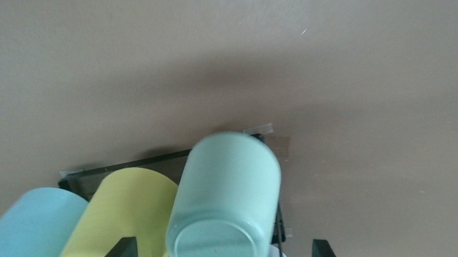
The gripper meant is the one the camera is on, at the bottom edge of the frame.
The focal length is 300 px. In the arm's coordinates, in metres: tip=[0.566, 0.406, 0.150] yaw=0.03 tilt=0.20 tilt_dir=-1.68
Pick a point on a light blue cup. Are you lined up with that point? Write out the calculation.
Light blue cup: pixel (225, 206)
Where the gripper would land: (227, 242)
Offset right in the image ≈ -0.001 m
Offset up in the image ≈ 0.021 m
Image right, in the arm's axes = (cos(yaw), sin(yaw)) = (cos(0.03), sin(0.03)) = (1.000, 0.030)
Image up, in the arm's axes = (-sin(yaw), cos(yaw)) = (-0.030, 1.000)
Move = offset right × image right + offset up × image up = -0.001 × (1.000, 0.030) + 0.021 × (-0.030, 1.000) = (-0.002, 0.021) m
New position = tip + move = (0.566, 0.406) + (-0.002, 0.021) = (0.564, 0.427) m
Distance to move = √((-0.002)² + 0.021²) = 0.021 m
Lined up (within 0.02 m)? 0.021 ≥ 0.02, so no
